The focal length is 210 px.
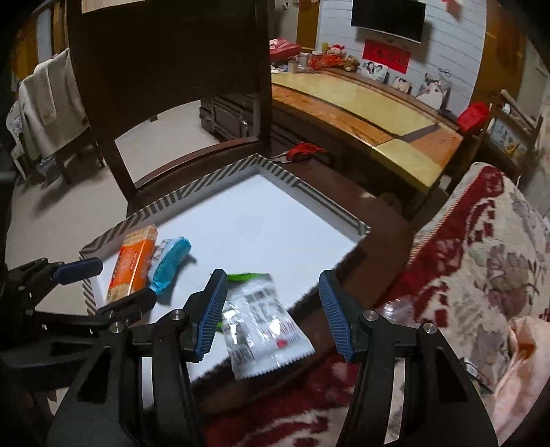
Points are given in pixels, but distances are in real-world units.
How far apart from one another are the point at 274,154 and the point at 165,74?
0.268 m

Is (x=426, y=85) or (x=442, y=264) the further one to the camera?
(x=426, y=85)

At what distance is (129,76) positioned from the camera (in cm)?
21.1

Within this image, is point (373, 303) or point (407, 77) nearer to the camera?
point (373, 303)

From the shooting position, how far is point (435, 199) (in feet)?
2.847

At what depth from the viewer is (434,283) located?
243 mm

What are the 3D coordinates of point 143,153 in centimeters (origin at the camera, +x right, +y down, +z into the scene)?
(-89.2, -49.7, 121.5)

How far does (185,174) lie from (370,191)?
1.490 ft

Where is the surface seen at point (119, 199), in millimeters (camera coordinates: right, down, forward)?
(-811, -137, 905)

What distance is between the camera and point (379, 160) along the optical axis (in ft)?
1.436

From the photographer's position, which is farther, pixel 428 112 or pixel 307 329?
pixel 428 112

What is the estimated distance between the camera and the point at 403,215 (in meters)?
0.475

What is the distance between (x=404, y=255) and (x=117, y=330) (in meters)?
0.322

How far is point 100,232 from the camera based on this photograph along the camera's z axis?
30.15 inches

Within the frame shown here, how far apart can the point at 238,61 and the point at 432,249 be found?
488 millimetres

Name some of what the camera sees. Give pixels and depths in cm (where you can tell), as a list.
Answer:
- white packet (264,326): 14.9 cm
- red floral cushion (481,248)

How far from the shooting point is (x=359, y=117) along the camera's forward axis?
0.565 meters

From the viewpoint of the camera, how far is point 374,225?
296mm
